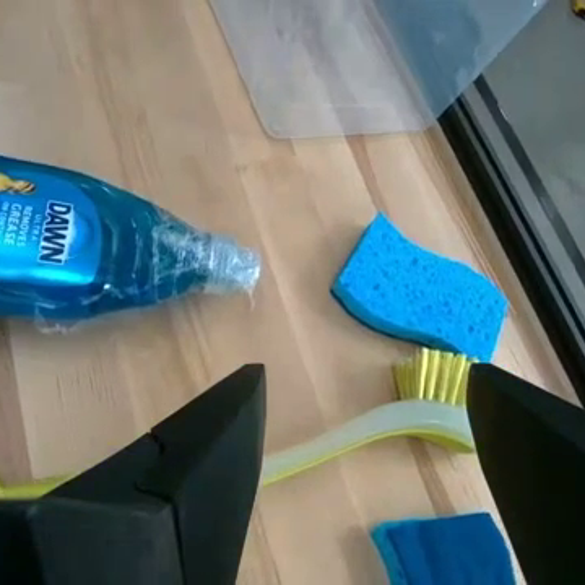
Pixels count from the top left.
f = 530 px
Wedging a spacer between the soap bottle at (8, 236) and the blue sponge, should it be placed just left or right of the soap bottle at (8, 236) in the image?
right

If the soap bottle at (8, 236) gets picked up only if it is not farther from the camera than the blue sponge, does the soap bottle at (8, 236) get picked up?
yes

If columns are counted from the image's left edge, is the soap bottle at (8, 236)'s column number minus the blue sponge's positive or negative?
negative

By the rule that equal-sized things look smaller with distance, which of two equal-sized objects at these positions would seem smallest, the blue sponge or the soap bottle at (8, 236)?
the blue sponge

